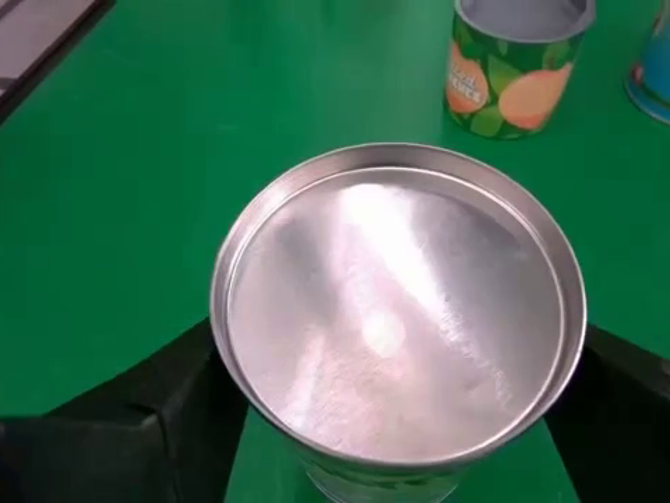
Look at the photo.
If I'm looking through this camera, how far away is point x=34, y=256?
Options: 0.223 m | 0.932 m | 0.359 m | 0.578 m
0.223 m
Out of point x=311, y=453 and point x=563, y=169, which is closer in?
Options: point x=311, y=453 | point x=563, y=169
point x=311, y=453
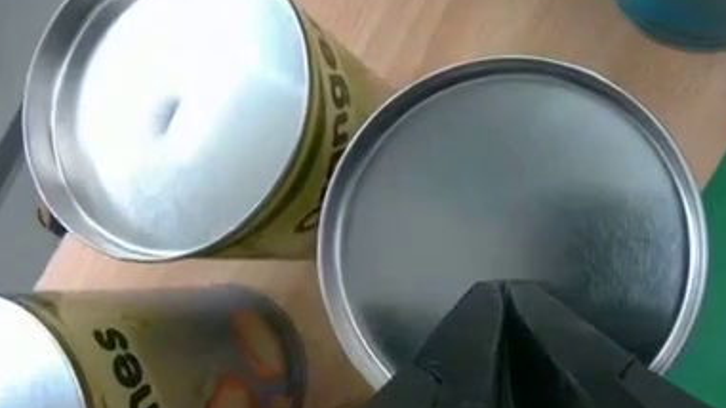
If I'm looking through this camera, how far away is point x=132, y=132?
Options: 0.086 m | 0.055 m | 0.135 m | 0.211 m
0.135 m
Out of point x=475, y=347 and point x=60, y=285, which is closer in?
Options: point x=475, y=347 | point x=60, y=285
point x=475, y=347
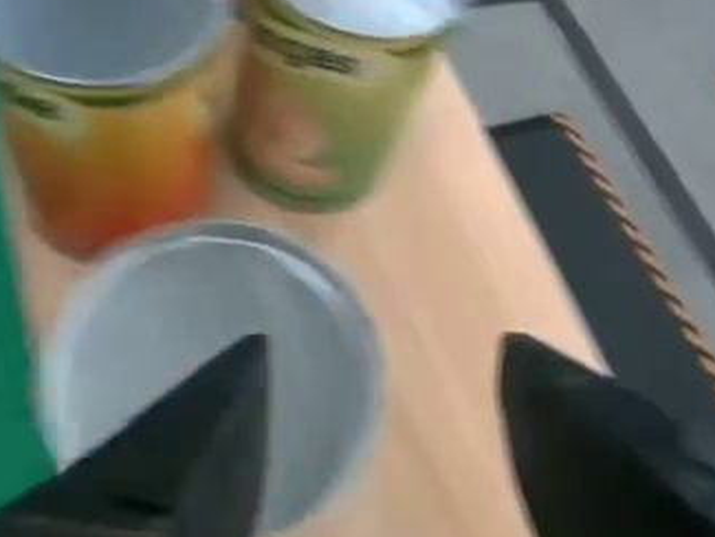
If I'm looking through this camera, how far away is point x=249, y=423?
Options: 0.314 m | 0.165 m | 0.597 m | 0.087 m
0.087 m
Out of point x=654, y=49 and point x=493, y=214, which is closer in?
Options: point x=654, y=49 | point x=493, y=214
point x=493, y=214
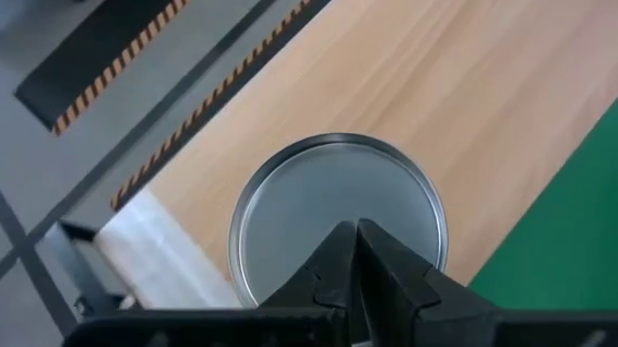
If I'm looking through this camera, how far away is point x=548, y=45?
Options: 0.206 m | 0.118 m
0.206 m
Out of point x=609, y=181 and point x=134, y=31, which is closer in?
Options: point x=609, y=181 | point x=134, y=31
point x=609, y=181
